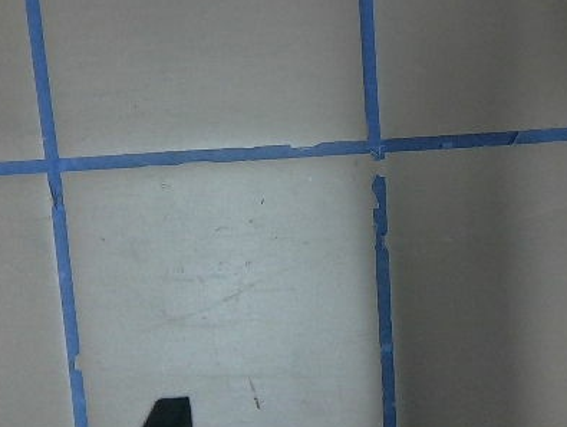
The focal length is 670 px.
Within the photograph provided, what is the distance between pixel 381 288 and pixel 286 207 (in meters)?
0.09

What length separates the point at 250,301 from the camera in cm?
50.9

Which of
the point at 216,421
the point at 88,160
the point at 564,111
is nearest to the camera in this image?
the point at 564,111

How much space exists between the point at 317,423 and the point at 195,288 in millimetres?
141

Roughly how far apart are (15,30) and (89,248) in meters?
0.16

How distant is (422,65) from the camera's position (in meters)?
0.46

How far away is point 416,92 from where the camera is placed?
0.47 metres

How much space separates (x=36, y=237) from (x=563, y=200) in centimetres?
39.0

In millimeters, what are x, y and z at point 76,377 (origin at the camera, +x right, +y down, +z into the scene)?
(-157, 124, 531)

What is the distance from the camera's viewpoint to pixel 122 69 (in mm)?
482

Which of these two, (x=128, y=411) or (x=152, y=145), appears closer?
(x=152, y=145)

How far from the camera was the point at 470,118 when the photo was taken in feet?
1.54

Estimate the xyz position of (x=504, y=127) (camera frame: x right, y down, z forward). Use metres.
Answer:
(0.160, -0.062, 0.468)

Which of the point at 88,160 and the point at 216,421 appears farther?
the point at 216,421

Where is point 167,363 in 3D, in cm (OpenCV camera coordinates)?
(-8.8, 11.3, 52.4)

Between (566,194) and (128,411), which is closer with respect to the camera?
(566,194)

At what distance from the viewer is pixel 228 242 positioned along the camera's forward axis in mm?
501

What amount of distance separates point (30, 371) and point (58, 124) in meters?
0.19

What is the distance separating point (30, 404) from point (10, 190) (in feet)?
0.55

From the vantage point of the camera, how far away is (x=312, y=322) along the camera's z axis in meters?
0.51

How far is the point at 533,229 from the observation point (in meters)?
0.48

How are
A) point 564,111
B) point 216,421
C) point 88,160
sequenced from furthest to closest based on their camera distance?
point 216,421 → point 88,160 → point 564,111

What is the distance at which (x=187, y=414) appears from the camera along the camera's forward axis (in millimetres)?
147
